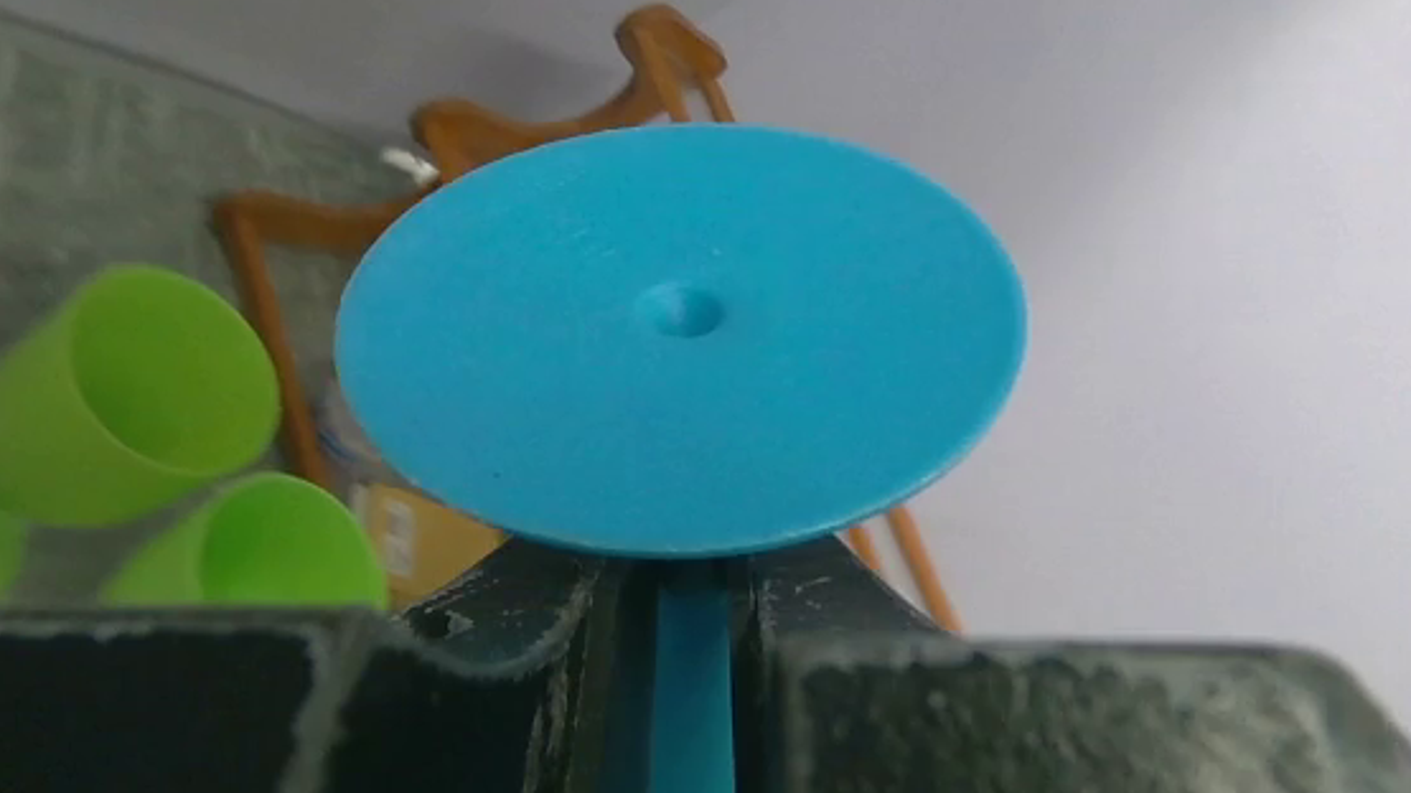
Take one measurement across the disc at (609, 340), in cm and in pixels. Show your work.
Real size ≈ 7.0 cm
Edge pixels: (336, 340), (1023, 340)
Size in pixels = 1023 - 336 = 687 px
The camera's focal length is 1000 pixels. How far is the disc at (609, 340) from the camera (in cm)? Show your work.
Depth = focal length · real size / size in pixels = 1000 · 7.0 / 687 = 10.2 cm
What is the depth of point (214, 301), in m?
0.39
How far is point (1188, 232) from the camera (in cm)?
67.0
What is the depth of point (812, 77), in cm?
77.6
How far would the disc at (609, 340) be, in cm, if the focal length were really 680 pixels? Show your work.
Depth = focal length · real size / size in pixels = 680 · 7.0 / 687 = 6.9 cm
